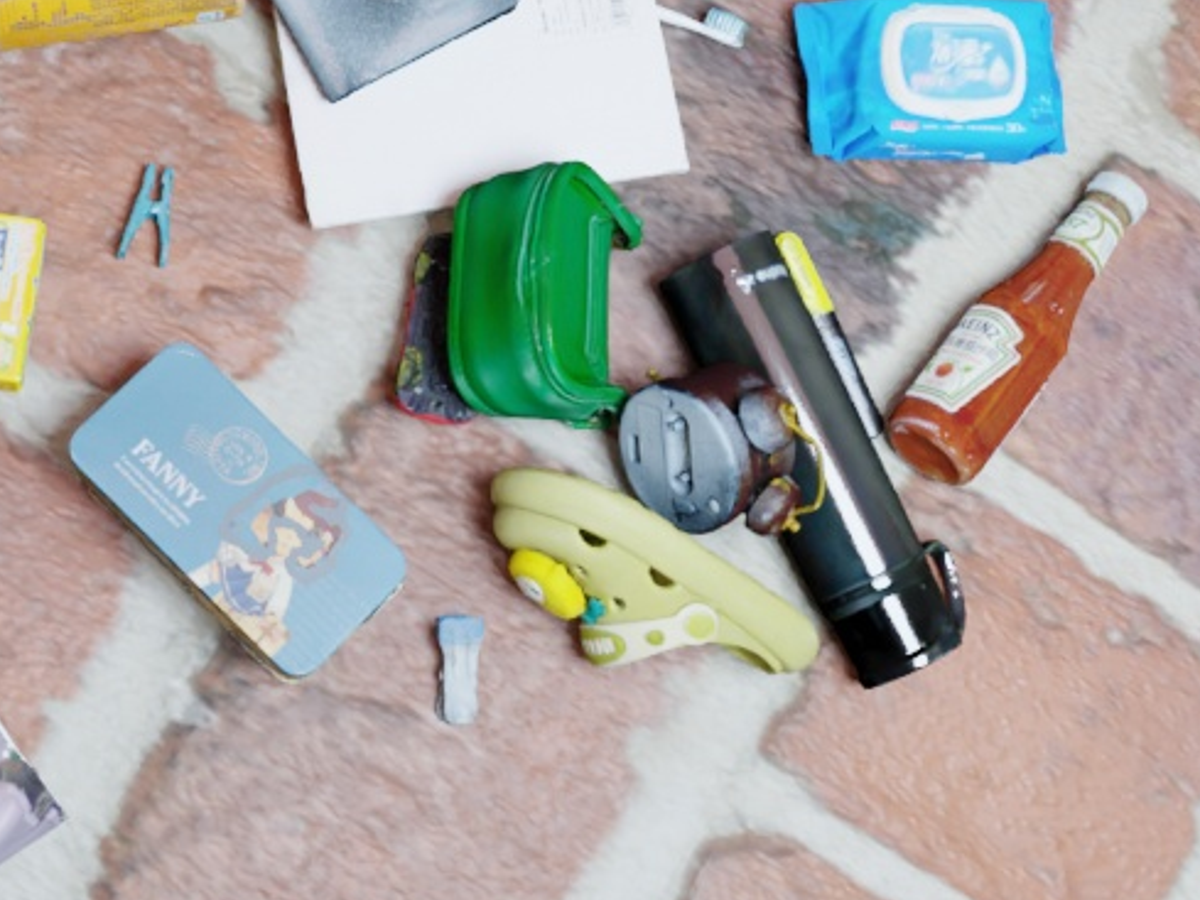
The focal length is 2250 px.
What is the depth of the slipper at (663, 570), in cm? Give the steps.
Edges: (494, 477), (800, 672)
Actual span across the line of sight ≈ 18.5 cm
Apparent span = √((800 − 494)² + (672 − 477)²) = 363 px
Depth = focal length × actual span ÷ apparent span = 2250 × 18.5 ÷ 363 = 114.7 cm
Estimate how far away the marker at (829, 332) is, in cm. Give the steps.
Edges: (783, 231), (881, 431)
Actual span across the line of sight ≈ 12.3 cm
Apparent span = √((881 − 783)² + (431 − 231)²) = 223 px
Depth = focal length × actual span ÷ apparent span = 2250 × 12.3 ÷ 223 = 124.1 cm
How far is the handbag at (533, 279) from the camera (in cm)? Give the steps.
Edges: (551, 162), (551, 420)
Actual span across the line of sight ≈ 13.5 cm
Apparent span = 420 − 162 = 258 px
Depth = focal length × actual span ÷ apparent span = 2250 × 13.5 ÷ 258 = 117.7 cm
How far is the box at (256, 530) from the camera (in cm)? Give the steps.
Edges: (118, 390), (357, 629)
Actual span across the line of sight ≈ 17.1 cm
Apparent span = √((357 − 118)² + (629 − 390)²) = 338 px
Depth = focal length × actual span ÷ apparent span = 2250 × 17.1 ÷ 338 = 113.8 cm
